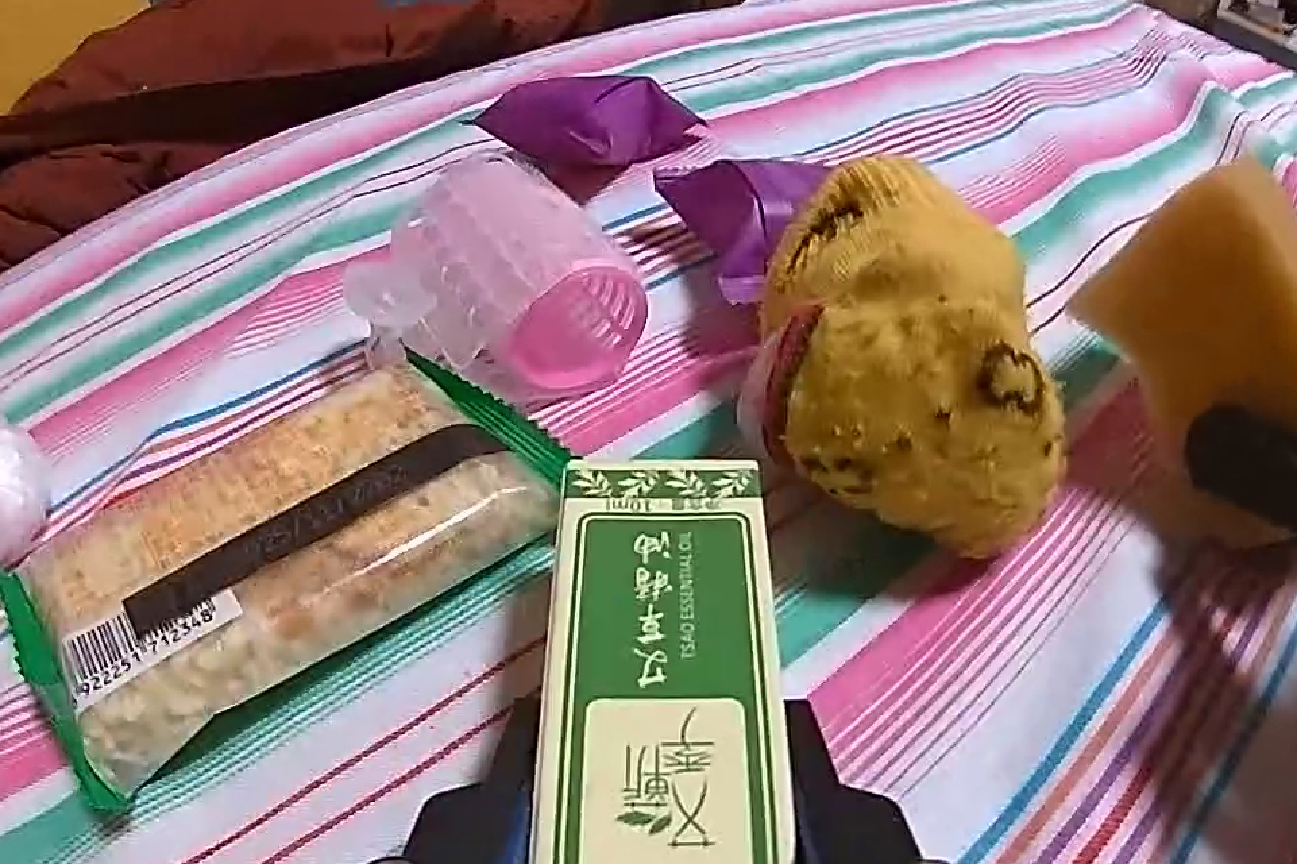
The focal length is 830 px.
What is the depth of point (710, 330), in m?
0.201
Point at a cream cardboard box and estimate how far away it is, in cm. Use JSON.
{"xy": [666, 818], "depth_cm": 9.2}
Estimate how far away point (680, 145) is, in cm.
27.0
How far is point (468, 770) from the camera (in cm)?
12.5
